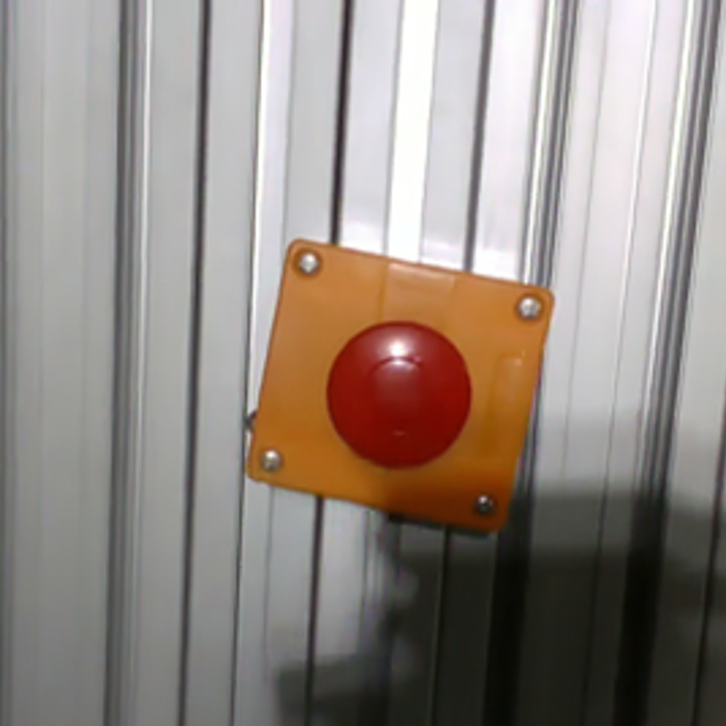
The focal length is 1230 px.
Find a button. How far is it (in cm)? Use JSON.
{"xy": [401, 379], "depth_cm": 33.4}
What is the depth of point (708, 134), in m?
0.40
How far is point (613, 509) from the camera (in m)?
0.42
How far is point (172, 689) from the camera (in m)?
0.44
